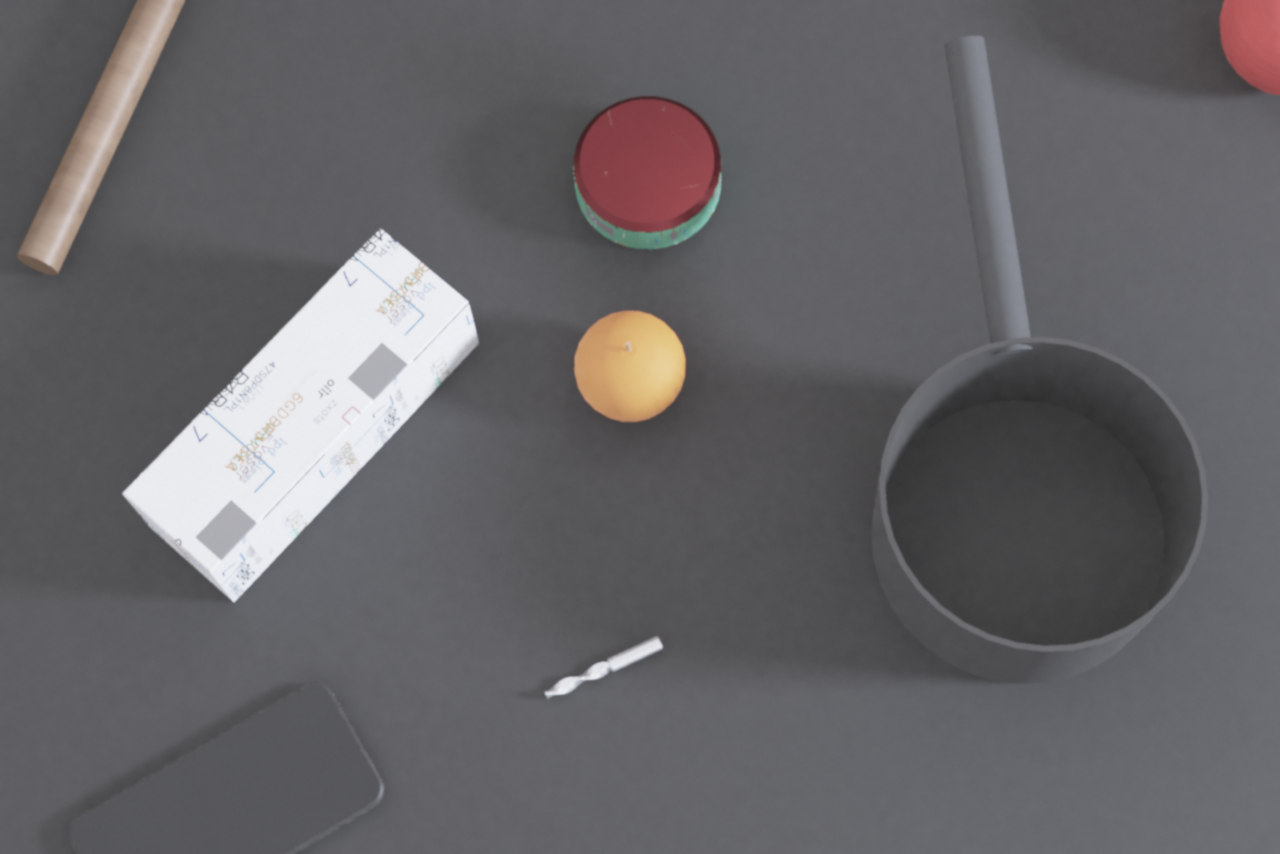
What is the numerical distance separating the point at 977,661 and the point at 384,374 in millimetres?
354

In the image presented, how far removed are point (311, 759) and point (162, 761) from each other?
83mm

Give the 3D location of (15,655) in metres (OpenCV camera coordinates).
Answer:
(-0.346, 0.127, 1.331)

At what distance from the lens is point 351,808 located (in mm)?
1293

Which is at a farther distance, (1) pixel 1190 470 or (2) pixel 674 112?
(2) pixel 674 112

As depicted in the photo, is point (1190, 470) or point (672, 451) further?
point (672, 451)

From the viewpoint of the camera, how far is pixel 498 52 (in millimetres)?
1435

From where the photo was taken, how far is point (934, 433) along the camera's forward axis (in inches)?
53.29

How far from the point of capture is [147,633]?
1.333 m

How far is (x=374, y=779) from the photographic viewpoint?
129.7 cm

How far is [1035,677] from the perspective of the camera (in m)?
1.296

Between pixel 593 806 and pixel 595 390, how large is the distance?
22.7cm

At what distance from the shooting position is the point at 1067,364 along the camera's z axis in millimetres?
1296

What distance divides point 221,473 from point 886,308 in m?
0.389

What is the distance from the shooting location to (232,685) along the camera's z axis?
132.3 centimetres

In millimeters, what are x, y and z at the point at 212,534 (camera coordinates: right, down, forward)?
(-227, 57, 1277)
